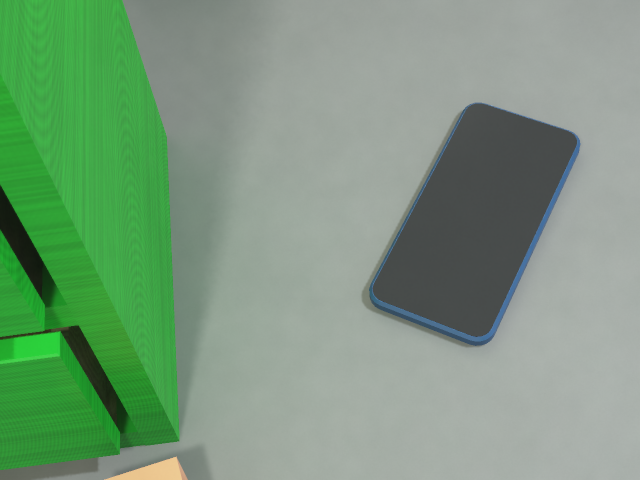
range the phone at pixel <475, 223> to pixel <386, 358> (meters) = 0.094
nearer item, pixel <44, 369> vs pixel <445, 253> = pixel <44, 369>
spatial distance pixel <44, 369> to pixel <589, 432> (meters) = 0.274
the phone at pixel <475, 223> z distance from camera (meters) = 0.658
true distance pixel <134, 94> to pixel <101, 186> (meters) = 0.132
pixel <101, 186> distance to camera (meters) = 0.497
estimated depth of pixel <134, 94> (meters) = 0.617
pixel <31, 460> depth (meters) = 0.585
